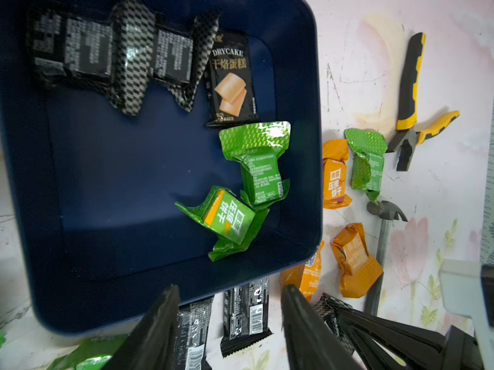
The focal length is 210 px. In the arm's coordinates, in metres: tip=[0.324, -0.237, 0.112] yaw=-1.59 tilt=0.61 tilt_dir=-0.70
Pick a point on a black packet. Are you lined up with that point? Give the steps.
Black packet: at (229, 60)
Where the gripper would land, going straight down: (187, 241)
Gap right in the picture ≈ 0.031 m
Gap up in the picture ≈ 0.143 m
Picture right, in the arm's axes = (cos(yaw), sin(yaw)) = (cos(-1.59), sin(-1.59)) = (-0.019, -1.000)
Picture up, in the arm's axes = (-sin(yaw), cos(yaw)) = (1.000, -0.019)
Move = gap right · picture right + gap up · picture up = 0.031 · (-0.019, -1.000) + 0.143 · (1.000, -0.019) = (0.142, -0.034) m
New position = tip + move = (0.324, -0.237) + (0.142, -0.034) = (0.466, -0.271) m
Distance to move = √(0.142² + (-0.034)²) = 0.146 m
Lined up (within 0.02 m)? 0.146 ≥ 0.02, so no
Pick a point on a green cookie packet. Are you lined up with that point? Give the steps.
Green cookie packet: at (367, 144)
Where the gripper would land, going straight down: (187, 241)
Gap right in the picture ≈ 0.225 m
Gap up in the picture ≈ 0.090 m
Picture right, in the arm's axes = (cos(yaw), sin(yaw)) = (cos(-1.59), sin(-1.59)) = (-0.019, -1.000)
Picture up, in the arm's axes = (-sin(yaw), cos(yaw)) = (1.000, -0.019)
Move = gap right · picture right + gap up · picture up = 0.225 · (-0.019, -1.000) + 0.090 · (1.000, -0.019) = (0.086, -0.227) m
New position = tip + move = (0.324, -0.237) + (0.086, -0.227) = (0.410, -0.464) m
Distance to move = √(0.086² + (-0.227)²) = 0.243 m
Lined up (within 0.02 m)? 0.243 ≥ 0.02, so no
